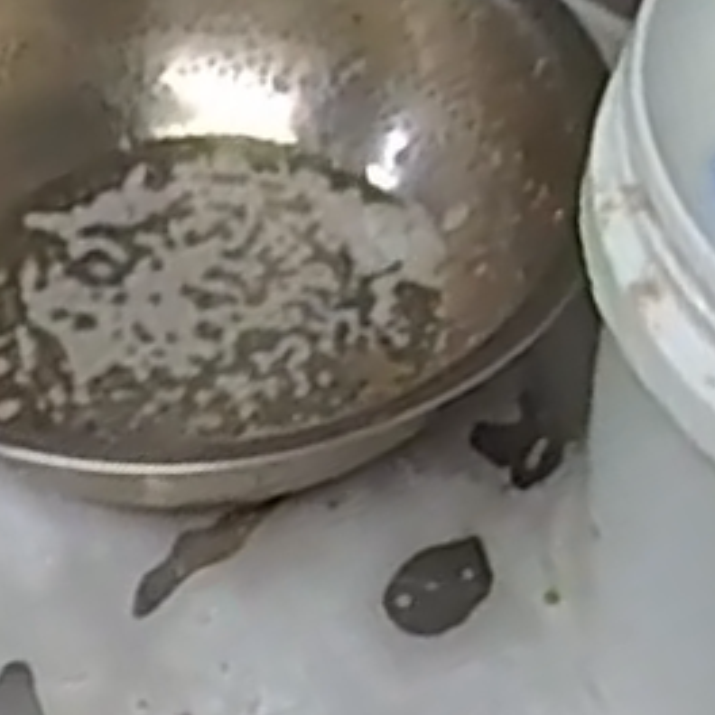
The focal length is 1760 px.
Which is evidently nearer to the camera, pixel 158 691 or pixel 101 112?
pixel 158 691

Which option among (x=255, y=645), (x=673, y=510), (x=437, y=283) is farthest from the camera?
(x=437, y=283)

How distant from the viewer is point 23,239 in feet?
2.124

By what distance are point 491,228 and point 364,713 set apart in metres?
0.186

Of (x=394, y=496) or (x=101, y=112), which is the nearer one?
(x=394, y=496)

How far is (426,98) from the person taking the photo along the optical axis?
0.645m

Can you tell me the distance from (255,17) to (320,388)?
0.159 metres

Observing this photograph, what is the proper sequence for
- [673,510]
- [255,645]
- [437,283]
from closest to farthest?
[673,510] < [255,645] < [437,283]

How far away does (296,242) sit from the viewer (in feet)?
2.135

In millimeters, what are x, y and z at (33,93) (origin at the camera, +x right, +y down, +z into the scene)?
(-118, -96, 657)

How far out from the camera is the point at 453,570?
0.564 m

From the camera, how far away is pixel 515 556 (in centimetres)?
56.7

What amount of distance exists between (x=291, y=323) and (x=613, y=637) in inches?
6.80

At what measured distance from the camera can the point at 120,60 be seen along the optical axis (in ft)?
2.208

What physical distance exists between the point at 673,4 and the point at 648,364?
0.090m

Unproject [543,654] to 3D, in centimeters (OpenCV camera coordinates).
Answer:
(5.8, 9.3, 54.5)

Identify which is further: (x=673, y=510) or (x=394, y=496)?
(x=394, y=496)

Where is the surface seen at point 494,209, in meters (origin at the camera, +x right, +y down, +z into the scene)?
(0.049, -0.052, 0.628)

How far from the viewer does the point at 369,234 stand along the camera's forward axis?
25.57 inches

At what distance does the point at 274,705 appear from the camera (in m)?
0.532

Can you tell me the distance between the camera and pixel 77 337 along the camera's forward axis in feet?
2.037

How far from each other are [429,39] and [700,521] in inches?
9.09

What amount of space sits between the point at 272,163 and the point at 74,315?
10.0cm
